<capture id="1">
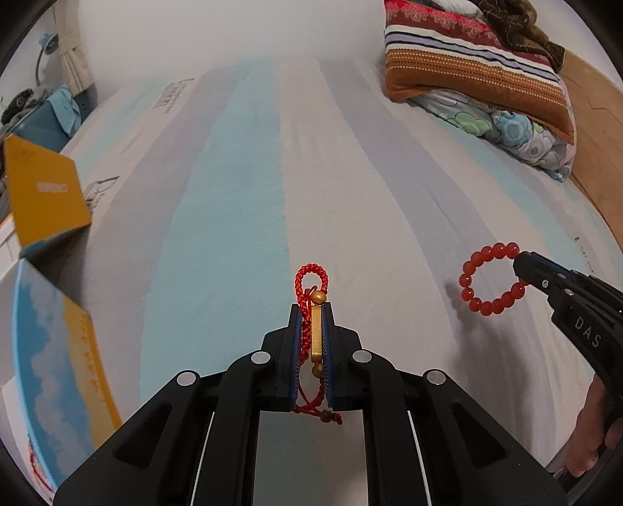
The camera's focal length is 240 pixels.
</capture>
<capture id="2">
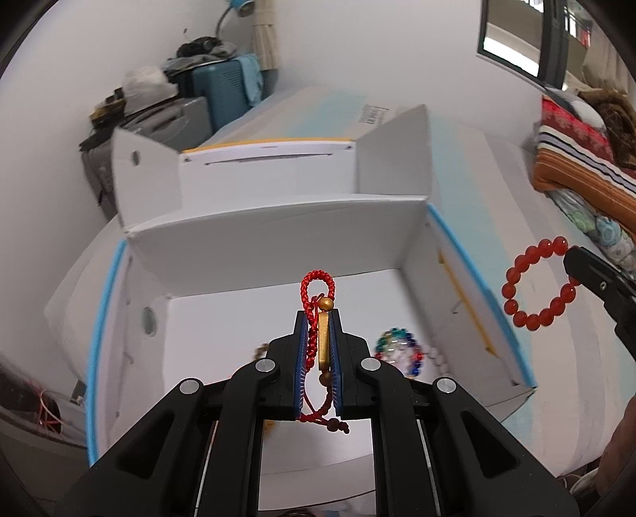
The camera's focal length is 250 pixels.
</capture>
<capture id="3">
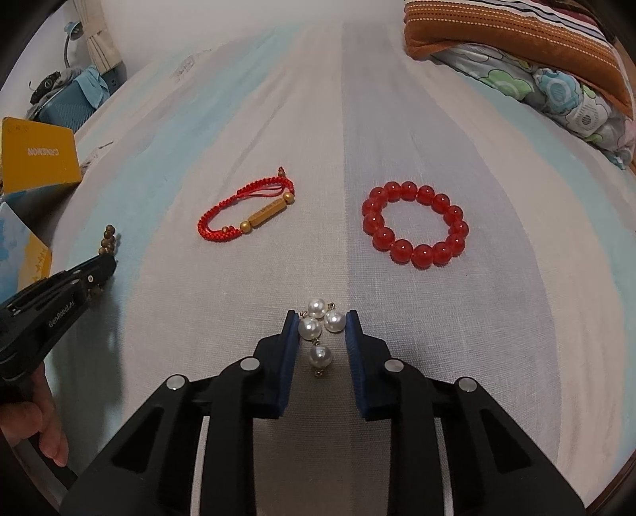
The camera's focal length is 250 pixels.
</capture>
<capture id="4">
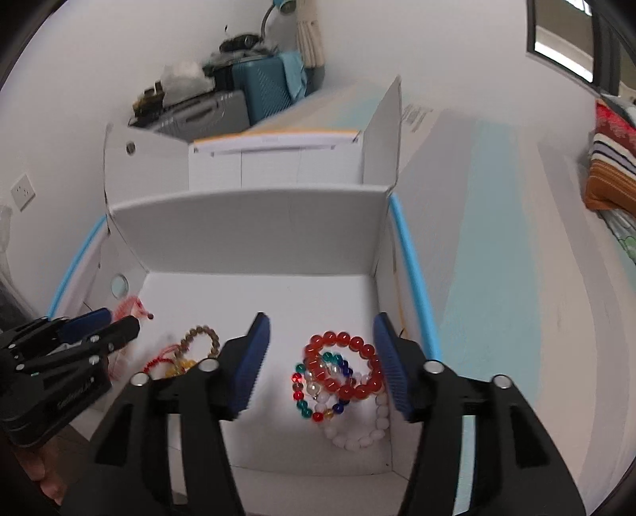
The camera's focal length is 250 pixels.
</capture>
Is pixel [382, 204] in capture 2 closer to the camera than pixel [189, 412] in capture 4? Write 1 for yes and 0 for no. 0
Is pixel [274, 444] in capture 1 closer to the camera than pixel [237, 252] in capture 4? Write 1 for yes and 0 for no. 1
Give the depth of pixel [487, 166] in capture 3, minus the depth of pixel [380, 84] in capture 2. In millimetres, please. -710
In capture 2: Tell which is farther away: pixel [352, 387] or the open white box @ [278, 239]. open white box @ [278, 239]
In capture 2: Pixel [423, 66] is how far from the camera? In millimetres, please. 775
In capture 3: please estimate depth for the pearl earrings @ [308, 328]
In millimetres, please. 120
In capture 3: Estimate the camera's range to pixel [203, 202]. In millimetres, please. 179
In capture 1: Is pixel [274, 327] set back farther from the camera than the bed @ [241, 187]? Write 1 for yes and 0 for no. 0
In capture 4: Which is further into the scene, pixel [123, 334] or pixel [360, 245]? pixel [360, 245]
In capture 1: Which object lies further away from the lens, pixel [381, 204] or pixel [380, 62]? pixel [380, 62]
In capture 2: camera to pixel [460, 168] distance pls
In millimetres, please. 626
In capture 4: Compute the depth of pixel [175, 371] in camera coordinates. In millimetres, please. 200
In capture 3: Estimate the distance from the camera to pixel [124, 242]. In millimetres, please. 163
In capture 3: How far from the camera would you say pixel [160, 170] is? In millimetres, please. 218
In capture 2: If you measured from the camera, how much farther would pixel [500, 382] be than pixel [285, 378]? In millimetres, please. 80
